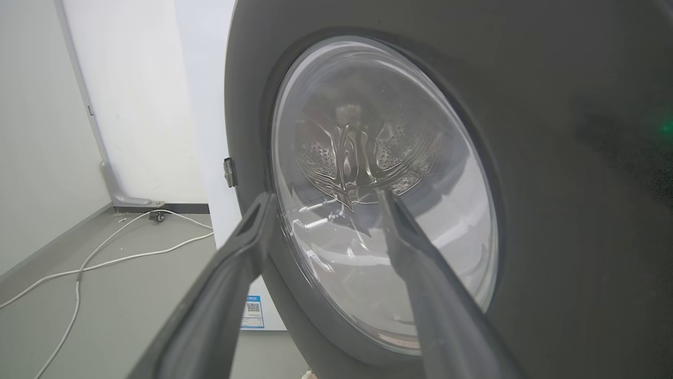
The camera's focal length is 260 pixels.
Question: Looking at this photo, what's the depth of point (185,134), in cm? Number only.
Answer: 102.2

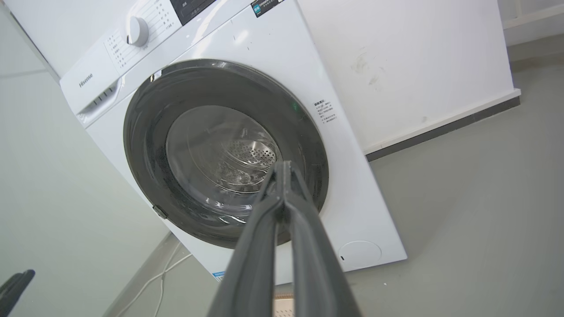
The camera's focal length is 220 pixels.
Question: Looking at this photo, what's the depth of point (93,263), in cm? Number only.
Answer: 100.2

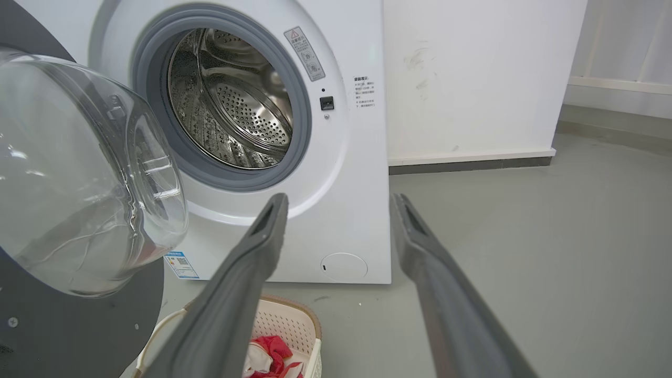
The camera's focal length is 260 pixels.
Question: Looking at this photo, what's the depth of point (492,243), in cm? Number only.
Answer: 74.8

